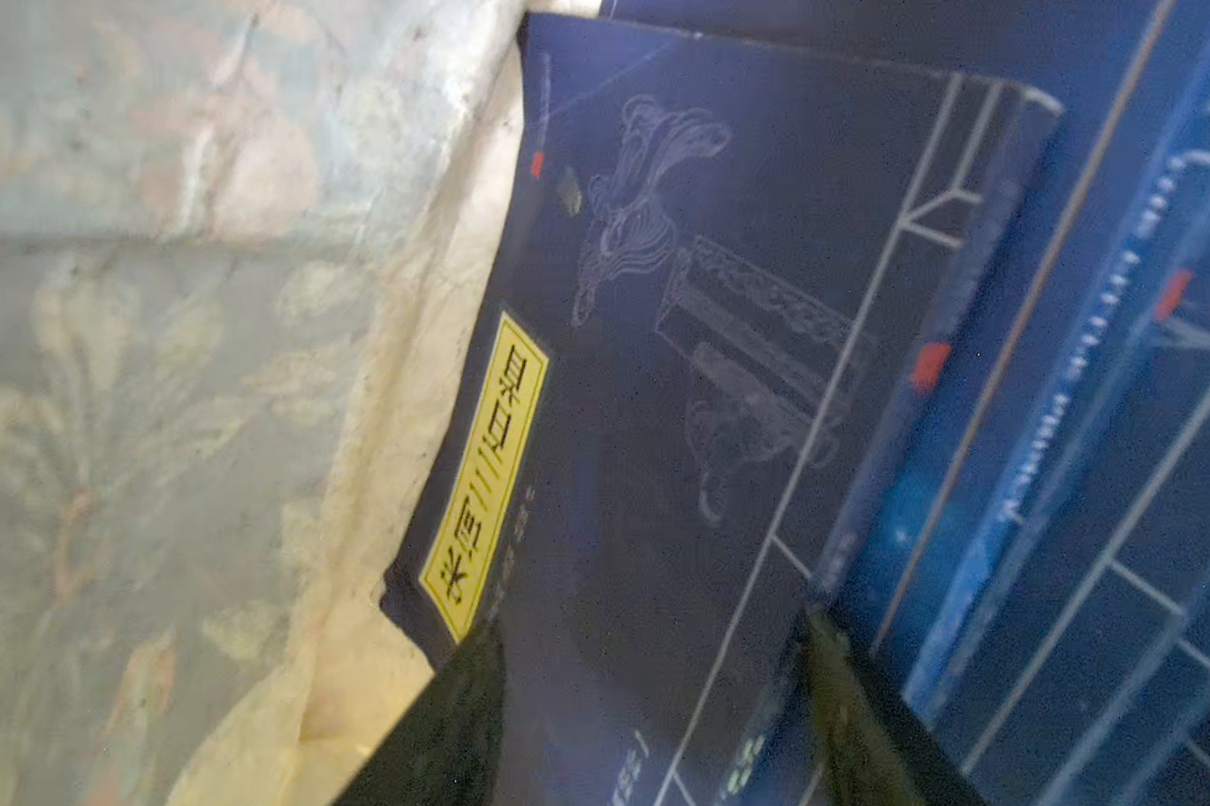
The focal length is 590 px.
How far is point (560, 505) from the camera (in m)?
0.14
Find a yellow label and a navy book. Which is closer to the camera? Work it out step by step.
Yellow label: pixel (463, 550), depth ≈ 17.6 cm
Navy book: pixel (764, 208), depth ≈ 10.7 cm
Comparison: 10.7 < 17.6
Answer: navy book
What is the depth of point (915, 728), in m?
0.07
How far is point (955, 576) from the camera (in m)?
0.08
